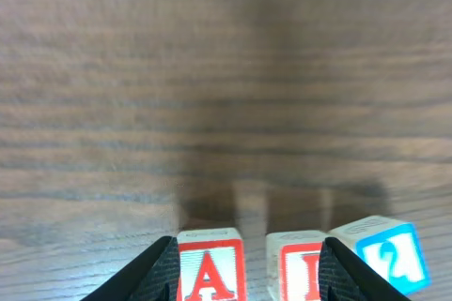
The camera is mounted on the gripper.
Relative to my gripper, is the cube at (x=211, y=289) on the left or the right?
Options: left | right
left
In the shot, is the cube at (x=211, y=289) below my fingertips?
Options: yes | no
yes
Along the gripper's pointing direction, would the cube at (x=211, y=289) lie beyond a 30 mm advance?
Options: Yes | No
No
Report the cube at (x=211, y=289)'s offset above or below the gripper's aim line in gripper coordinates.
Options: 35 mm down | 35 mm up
35 mm down
